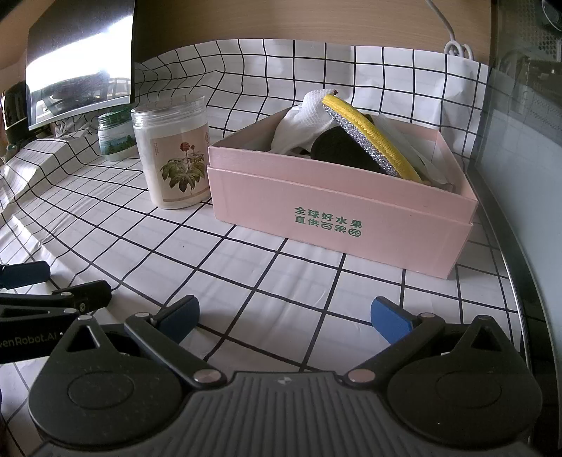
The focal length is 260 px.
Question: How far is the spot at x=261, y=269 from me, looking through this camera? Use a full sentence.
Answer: The camera is separated from the spot at x=261, y=269 by 8in.

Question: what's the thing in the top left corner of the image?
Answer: It's a flat screen with a bright reflection on it.

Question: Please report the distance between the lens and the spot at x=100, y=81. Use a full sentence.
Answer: The image puts the spot at x=100, y=81 at a depth of 16in.

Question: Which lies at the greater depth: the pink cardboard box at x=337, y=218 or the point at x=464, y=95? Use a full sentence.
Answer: From the camera's viewpoint, the farther of the pink cardboard box at x=337, y=218 and the point at x=464, y=95 is the point at x=464, y=95.

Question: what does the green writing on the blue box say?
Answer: The box with the green writing is pink, not blue, and the top line reads 全球好水果.

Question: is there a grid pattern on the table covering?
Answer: Yes, there is.

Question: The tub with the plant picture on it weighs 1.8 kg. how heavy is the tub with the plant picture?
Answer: It weighs 1.8 kg.

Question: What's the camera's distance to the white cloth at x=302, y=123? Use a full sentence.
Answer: Looking through the camera, the white cloth at x=302, y=123 is about 10in away.

